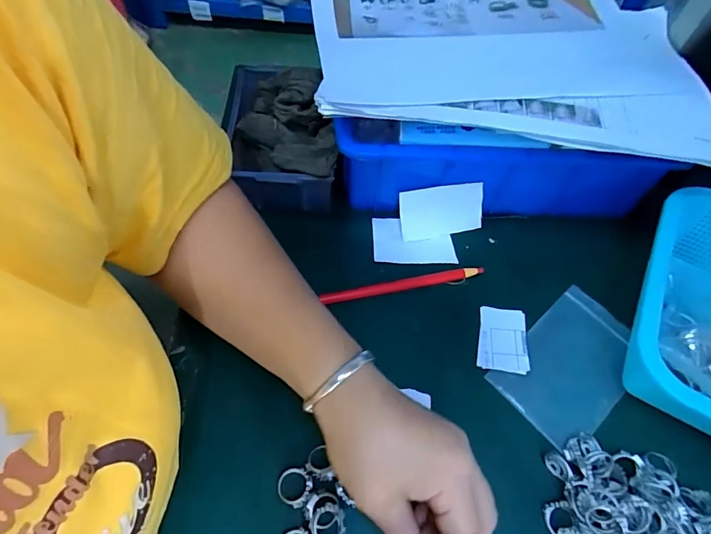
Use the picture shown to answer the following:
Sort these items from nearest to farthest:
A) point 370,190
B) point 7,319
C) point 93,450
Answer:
point 7,319, point 93,450, point 370,190

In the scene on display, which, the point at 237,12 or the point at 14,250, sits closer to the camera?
the point at 14,250

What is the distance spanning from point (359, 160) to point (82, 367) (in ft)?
0.78

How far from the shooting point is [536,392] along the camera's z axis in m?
0.32

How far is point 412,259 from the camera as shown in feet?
1.24

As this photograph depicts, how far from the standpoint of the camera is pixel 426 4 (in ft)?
1.34

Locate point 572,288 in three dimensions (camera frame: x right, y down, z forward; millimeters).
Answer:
(186, 18, 366)

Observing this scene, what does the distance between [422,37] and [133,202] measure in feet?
1.01

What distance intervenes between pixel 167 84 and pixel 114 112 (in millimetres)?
54

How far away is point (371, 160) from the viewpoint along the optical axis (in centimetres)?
33.5

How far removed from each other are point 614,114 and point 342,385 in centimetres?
28.2

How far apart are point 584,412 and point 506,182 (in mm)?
193

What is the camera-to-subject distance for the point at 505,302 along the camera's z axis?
14.16 inches

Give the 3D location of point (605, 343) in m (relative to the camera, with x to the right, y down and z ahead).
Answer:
(0.204, 0.062, 0.346)

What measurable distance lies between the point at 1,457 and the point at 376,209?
0.31 meters

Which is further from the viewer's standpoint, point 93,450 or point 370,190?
point 370,190

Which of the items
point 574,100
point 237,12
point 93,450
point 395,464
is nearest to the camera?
point 93,450

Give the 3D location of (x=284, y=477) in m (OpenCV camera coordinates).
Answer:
(-0.047, 0.139, 0.281)

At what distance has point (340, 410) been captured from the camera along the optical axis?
23.0 centimetres

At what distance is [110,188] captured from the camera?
177 millimetres

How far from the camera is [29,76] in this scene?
124 millimetres

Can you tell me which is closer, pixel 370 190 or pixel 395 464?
pixel 395 464

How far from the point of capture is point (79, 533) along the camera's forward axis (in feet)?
0.54
